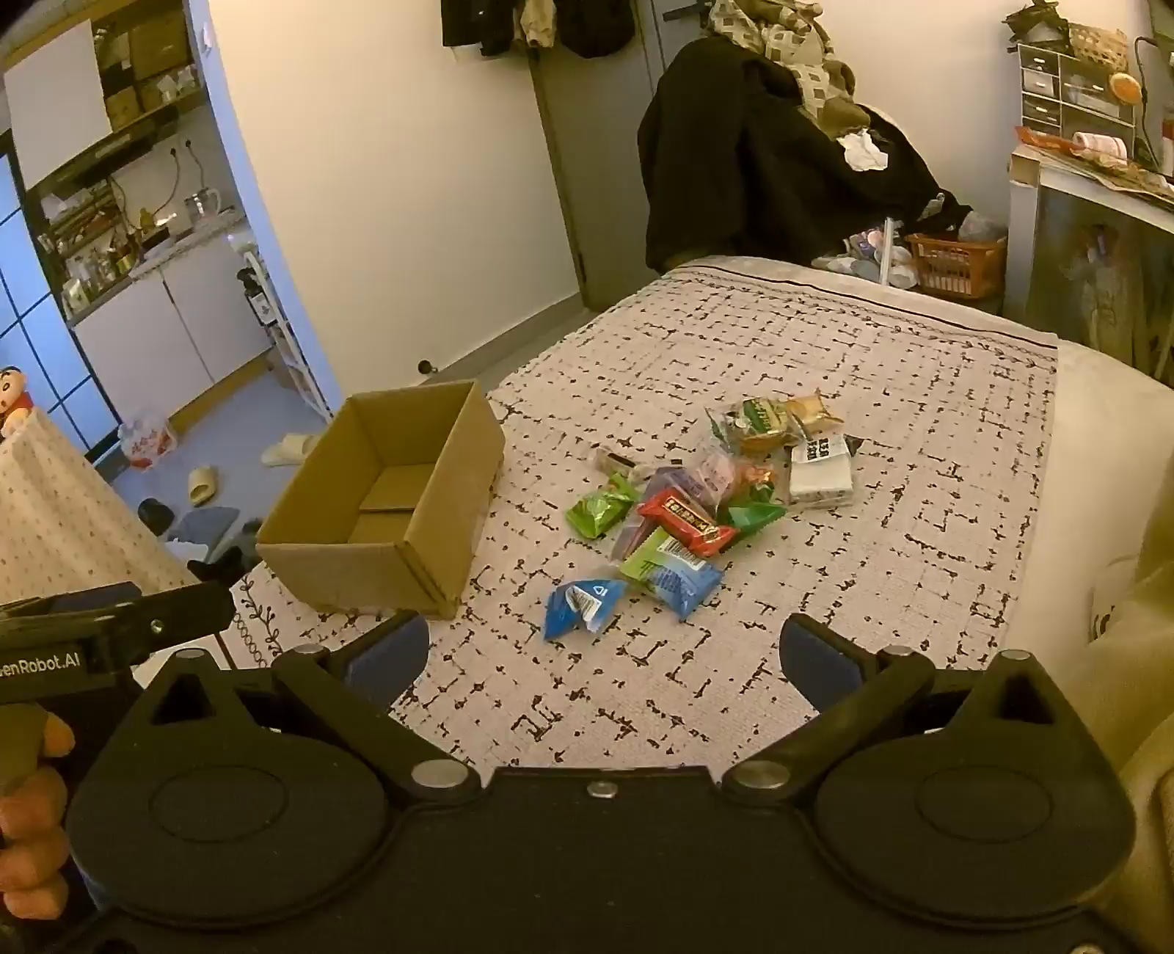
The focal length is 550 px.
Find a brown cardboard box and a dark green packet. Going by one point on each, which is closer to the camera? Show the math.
Brown cardboard box: pixel (376, 525), depth ≈ 51.6 cm
Dark green packet: pixel (605, 505), depth ≈ 44.9 cm
Depths: 44.9 < 51.6
Closer to the camera: dark green packet
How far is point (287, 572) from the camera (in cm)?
39.5
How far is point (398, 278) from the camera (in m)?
1.419
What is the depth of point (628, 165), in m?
1.440
